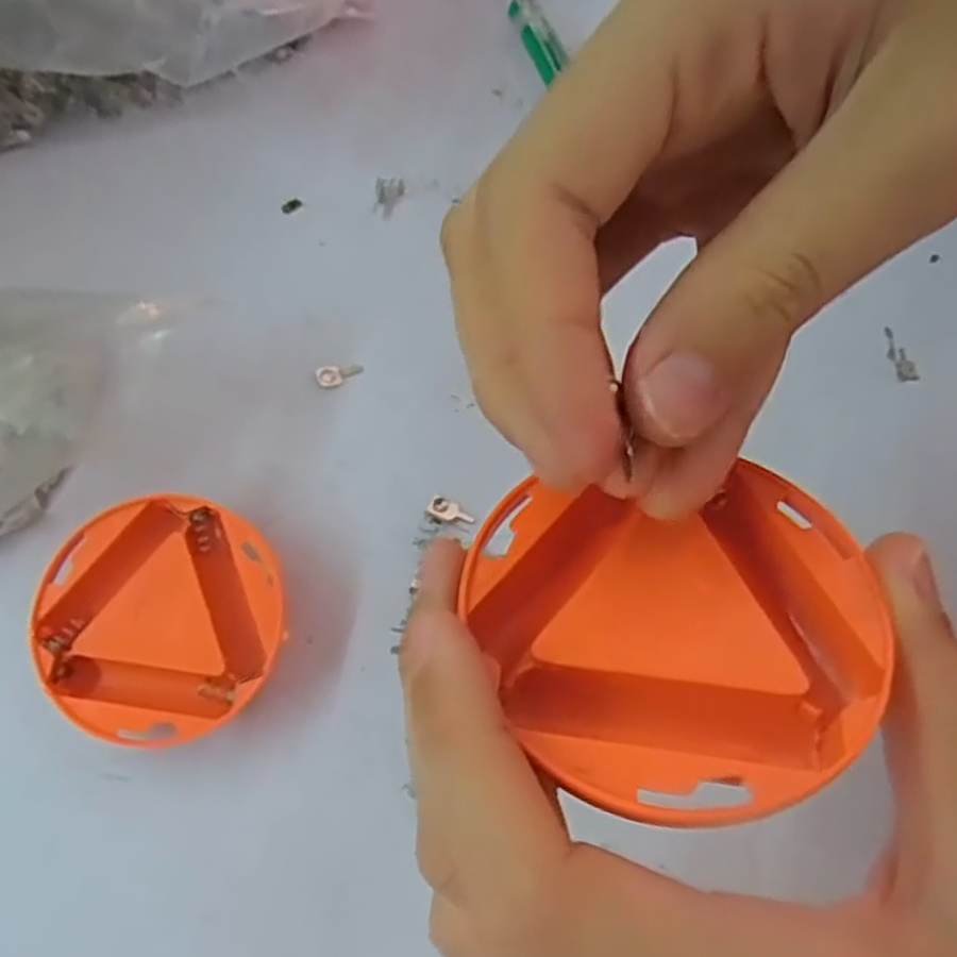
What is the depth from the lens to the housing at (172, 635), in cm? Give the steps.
Edges: (29, 621), (285, 621)
Physical span across the line of sight ≈ 7.0 cm
Apparent span = 285 - 29 = 256 px
Focal length ≈ 850 px
Distance = focal length * physical span / apparent span = 850 * 7.0 / 256 = 23.2 cm
